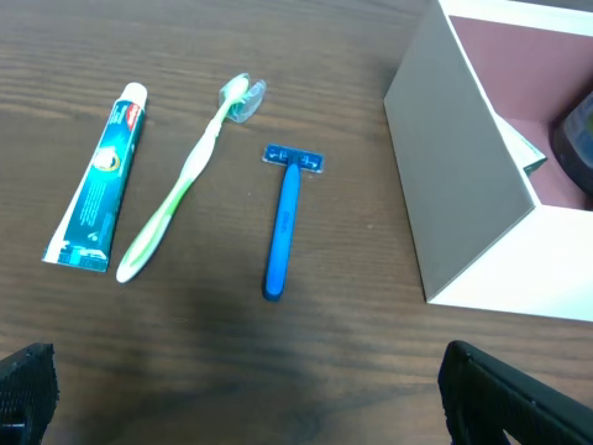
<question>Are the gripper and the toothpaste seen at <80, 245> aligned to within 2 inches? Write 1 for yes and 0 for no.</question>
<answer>0</answer>
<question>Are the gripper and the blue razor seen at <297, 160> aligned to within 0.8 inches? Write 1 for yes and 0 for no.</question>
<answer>0</answer>
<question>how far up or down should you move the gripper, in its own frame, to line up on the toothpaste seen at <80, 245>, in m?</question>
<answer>down 0.035</answer>
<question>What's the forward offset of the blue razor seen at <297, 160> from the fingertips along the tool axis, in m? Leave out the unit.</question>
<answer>0.199</answer>
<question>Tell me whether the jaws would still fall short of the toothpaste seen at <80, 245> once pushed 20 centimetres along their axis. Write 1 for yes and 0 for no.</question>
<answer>0</answer>
